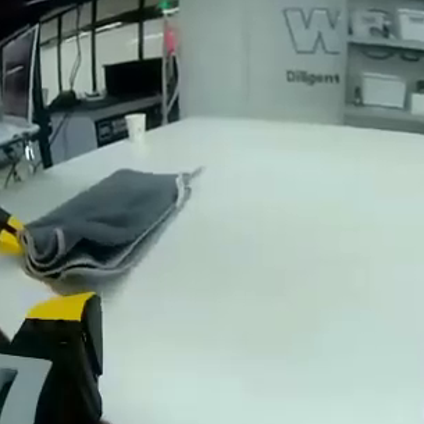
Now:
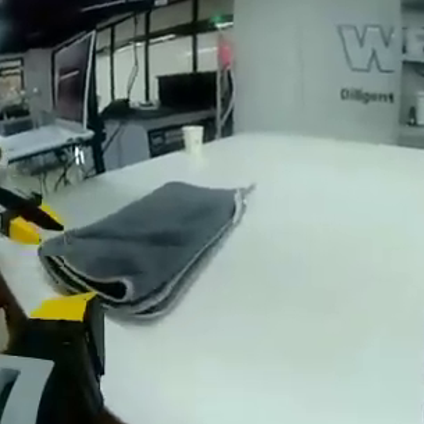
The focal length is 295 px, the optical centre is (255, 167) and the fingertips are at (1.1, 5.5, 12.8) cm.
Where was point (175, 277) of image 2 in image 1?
[119, 259]
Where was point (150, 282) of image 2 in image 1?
[97, 265]
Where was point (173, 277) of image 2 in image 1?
[117, 259]
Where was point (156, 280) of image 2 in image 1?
[102, 262]
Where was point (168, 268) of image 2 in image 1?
[114, 251]
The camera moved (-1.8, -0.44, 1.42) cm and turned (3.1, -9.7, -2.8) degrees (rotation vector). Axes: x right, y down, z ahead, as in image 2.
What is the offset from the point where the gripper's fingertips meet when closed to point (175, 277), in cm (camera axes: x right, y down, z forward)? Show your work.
In image 1: (119, 259)
Lens distortion: too large to triangulate
Depth by eye ≈ 31.3 cm
Right of the camera ≈ -9.2 cm
Down from the camera ≈ 12.6 cm
From the fingertips = (right, down, depth) - fingertips = (-9.2, 12.6, 31.3) - (1.1, 5.5, 12.8) = (-10.3, 7.1, 18.5) cm
Between the fingers? no
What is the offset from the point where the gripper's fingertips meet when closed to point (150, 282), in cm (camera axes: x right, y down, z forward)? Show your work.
In image 1: (97, 265)
Lens distortion: too large to triangulate
Depth by eye ≈ 28.4 cm
Right of the camera ≈ -11.2 cm
Down from the camera ≈ 12.3 cm
From the fingertips = (right, down, depth) - fingertips = (-11.2, 12.3, 28.4) - (1.1, 5.5, 12.8) = (-12.3, 6.8, 15.6) cm
Between the fingers? no
